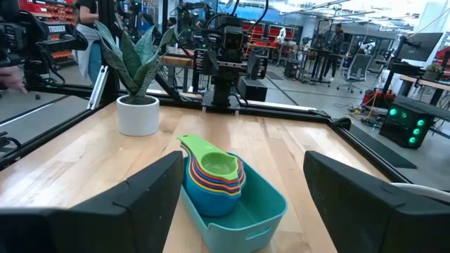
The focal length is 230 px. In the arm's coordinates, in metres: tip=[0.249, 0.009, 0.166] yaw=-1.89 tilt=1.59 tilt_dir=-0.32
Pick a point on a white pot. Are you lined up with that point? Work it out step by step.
White pot: pixel (138, 116)
Spot straight below the gripper: below the picture
Gap right in the picture ≈ -0.192 m
Gap up in the picture ≈ 0.384 m
Picture right, in the arm's axes = (cos(yaw), sin(yaw)) = (cos(-1.89), sin(-1.89)) = (-0.314, -0.949)
Picture up, in the arm's axes = (-sin(yaw), cos(yaw)) = (0.949, -0.314)
Move = gap right · picture right + gap up · picture up = -0.192 · (-0.314, -0.949) + 0.384 · (0.949, -0.314) = (0.425, 0.062) m
Target = tip + move = (0.249, 0.009) + (0.425, 0.062) = (0.674, 0.071) m
Length of the move = √(0.425² + 0.062²) = 0.429 m
Lined up (within 0.02 m)? 0.429 ≥ 0.02, so no
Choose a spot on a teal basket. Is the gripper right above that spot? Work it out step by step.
Teal basket: pixel (236, 232)
Spot straight below the gripper: below the picture
Gap right in the picture ≈ 0.015 m
Gap up in the picture ≈ 0.082 m
Picture right, in the arm's axes = (cos(yaw), sin(yaw)) = (cos(-1.89), sin(-1.89)) = (-0.314, -0.949)
Picture up, in the arm's axes = (-sin(yaw), cos(yaw)) = (0.949, -0.314)
Move = gap right · picture right + gap up · picture up = 0.015 · (-0.314, -0.949) + 0.082 · (0.949, -0.314) = (0.073, -0.040) m
Target = tip + move = (0.249, 0.009) + (0.073, -0.040) = (0.322, -0.031) m
Length of the move = √(0.073² + (-0.040)²) = 0.083 m
Lined up (within 0.02 m)? 0.083 ≥ 0.02, so no
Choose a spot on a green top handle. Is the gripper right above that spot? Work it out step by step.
Green top handle: pixel (218, 162)
Spot straight below the gripper: below the picture
Gap right in the picture ≈ -0.009 m
Gap up in the picture ≈ 0.194 m
Picture right, in the arm's axes = (cos(yaw), sin(yaw)) = (cos(-1.89), sin(-1.89)) = (-0.314, -0.949)
Picture up, in the arm's axes = (-sin(yaw), cos(yaw)) = (0.949, -0.314)
Move = gap right · picture right + gap up · picture up = -0.009 · (-0.314, -0.949) + 0.194 · (0.949, -0.314) = (0.187, -0.052) m
Target = tip + move = (0.249, 0.009) + (0.187, -0.052) = (0.436, -0.043) m
Length of the move = √(0.187² + (-0.052)²) = 0.194 m
Lined up (within 0.02 m)? 0.194 ≥ 0.02, so no
